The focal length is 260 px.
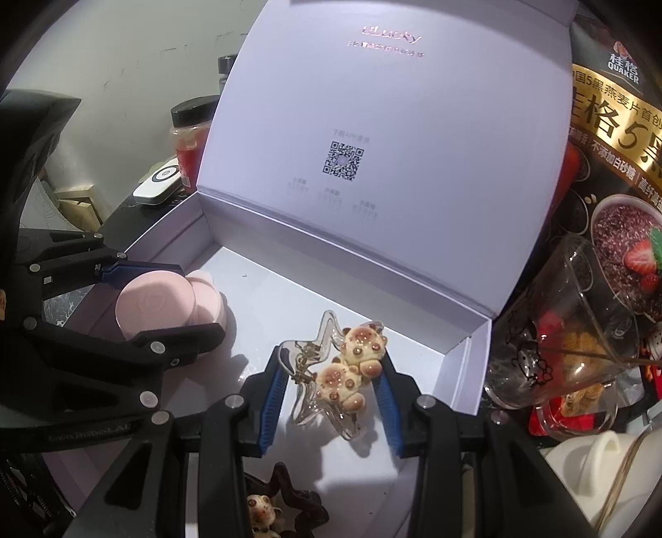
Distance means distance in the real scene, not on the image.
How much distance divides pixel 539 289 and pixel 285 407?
0.535 ft

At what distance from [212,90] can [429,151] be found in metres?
0.353

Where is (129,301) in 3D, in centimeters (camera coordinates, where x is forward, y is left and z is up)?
(11.1, 11.2, -0.8)

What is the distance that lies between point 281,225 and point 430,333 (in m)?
0.116

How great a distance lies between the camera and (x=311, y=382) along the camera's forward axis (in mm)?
104

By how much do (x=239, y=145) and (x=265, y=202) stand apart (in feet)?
0.149

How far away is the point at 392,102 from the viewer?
10.4 cm

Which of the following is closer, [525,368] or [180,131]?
[525,368]

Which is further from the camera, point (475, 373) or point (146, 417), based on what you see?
point (475, 373)

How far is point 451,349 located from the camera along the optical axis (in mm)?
155

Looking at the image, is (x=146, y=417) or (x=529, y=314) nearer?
(x=146, y=417)

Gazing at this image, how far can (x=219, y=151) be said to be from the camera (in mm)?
150

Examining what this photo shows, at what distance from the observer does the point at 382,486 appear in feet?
0.368

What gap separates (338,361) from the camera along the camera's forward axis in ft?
0.340

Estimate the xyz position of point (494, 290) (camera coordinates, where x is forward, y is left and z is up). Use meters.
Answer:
(0.115, -0.088, -0.002)

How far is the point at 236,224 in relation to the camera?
173 mm

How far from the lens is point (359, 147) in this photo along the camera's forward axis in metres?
0.118

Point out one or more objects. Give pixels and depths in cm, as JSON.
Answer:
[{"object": "hair clip", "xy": [331, 372], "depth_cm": 9.6}, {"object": "box floor", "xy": [264, 297], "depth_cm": 18.2}, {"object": "pink case", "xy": [155, 304], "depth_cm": 11.6}]
